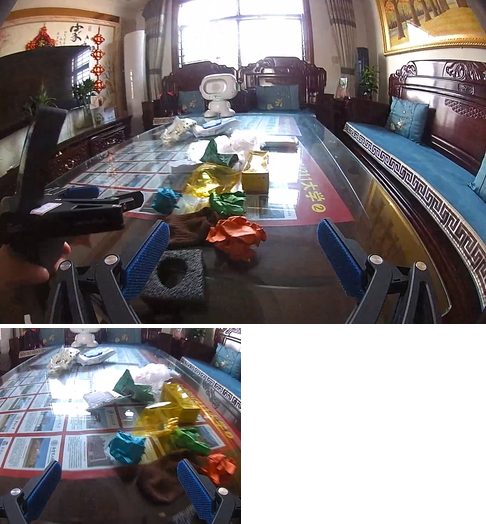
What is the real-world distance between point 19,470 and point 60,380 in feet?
1.083

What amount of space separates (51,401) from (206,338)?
230.5 cm

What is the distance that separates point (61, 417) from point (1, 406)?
0.662 feet

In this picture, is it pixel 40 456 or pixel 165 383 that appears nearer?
pixel 40 456

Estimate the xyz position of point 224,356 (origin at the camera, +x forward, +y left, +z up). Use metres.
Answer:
(1.174, -1.180, 0.767)

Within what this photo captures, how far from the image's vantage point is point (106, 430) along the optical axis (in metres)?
0.256

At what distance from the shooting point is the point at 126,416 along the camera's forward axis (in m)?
0.293

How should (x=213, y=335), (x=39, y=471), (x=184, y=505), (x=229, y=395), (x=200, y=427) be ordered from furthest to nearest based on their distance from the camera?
1. (x=213, y=335)
2. (x=229, y=395)
3. (x=200, y=427)
4. (x=39, y=471)
5. (x=184, y=505)

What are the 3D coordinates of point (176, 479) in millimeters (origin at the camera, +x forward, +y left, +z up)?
(174, -75, -72)

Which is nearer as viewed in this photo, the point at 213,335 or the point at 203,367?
the point at 203,367

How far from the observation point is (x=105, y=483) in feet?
0.574

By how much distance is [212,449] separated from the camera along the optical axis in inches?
9.09

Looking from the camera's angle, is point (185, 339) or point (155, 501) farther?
point (185, 339)

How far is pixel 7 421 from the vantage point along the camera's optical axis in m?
0.247

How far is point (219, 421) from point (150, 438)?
21.5cm

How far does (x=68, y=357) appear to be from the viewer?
49.0 cm

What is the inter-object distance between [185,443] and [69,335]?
69.01 inches

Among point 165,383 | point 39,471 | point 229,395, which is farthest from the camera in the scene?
point 229,395

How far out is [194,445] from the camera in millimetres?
188

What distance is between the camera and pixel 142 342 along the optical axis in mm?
1914

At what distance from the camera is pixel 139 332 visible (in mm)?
1761

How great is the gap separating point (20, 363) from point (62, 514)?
79.25 inches

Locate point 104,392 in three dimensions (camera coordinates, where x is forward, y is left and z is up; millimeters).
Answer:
(331, 38, 77)
